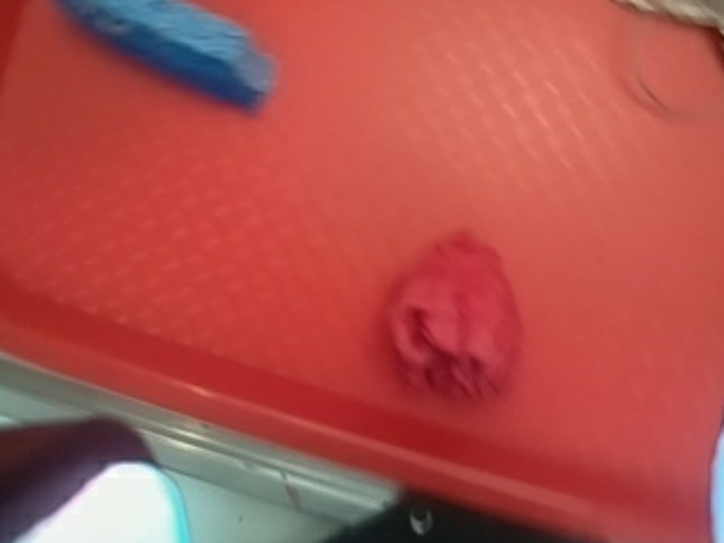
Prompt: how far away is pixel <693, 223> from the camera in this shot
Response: 23.8 cm

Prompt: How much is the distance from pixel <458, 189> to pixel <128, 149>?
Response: 11.2 cm

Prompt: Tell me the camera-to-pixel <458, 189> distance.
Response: 24.6 cm

